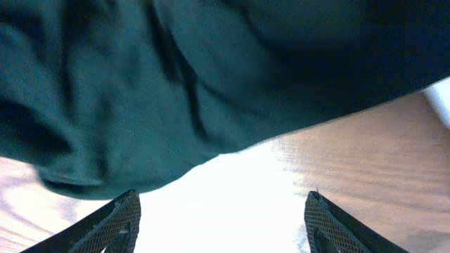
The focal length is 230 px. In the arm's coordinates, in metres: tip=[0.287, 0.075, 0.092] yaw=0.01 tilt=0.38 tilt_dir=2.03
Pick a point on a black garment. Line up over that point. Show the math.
Black garment: pixel (149, 86)
Going straight down, the gripper lands at: (244, 155)
Offset right in the image ~ -0.070 m
Offset up in the image ~ 0.057 m
Image right, in the arm's axes = (cos(yaw), sin(yaw)) = (cos(0.01), sin(0.01)) = (1.000, 0.010)
Image up, in the arm's axes = (-sin(yaw), cos(yaw)) = (-0.010, 1.000)
Move = offset right * image right + offset up * image up = -0.070 * (1.000, 0.010) + 0.057 * (-0.010, 1.000) = (-0.071, 0.056) m
Goal = tip + move = (0.287, 0.075) + (-0.071, 0.056) = (0.216, 0.131) m
Distance to move = sqrt((-0.071)**2 + 0.056**2) = 0.090 m
Lined up already (within 0.02 m)? 0.090 >= 0.02, so no
